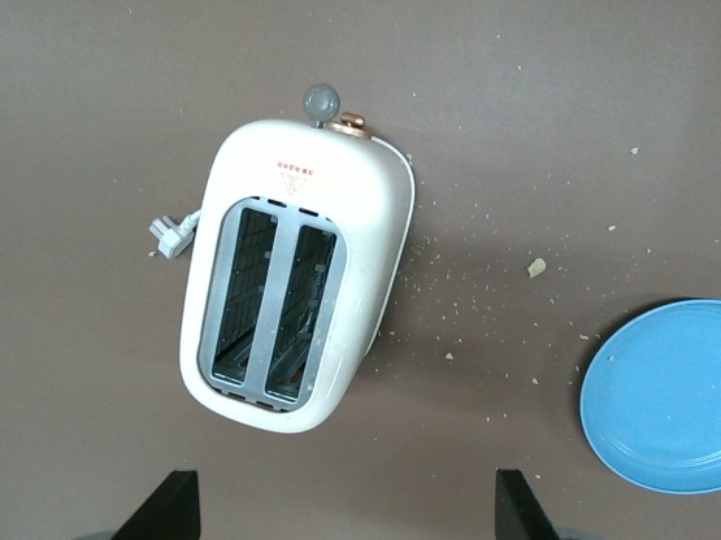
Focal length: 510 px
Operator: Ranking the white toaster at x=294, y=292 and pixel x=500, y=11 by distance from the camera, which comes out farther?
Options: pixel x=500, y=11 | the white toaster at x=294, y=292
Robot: pixel x=500, y=11
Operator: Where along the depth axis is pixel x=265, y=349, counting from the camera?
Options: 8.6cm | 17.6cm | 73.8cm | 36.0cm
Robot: 36.0cm
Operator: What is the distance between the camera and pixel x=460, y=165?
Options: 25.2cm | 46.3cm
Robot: 46.3cm
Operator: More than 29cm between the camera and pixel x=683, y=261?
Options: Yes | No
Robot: Yes
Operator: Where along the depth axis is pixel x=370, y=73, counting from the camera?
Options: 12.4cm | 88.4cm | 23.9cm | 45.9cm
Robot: 45.9cm
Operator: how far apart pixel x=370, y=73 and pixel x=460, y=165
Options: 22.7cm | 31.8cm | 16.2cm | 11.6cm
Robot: 11.6cm
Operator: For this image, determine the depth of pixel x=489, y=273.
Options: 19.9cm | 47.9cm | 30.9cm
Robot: 47.9cm
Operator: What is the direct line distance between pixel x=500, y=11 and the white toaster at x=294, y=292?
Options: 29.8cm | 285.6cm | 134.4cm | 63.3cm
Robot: 29.8cm
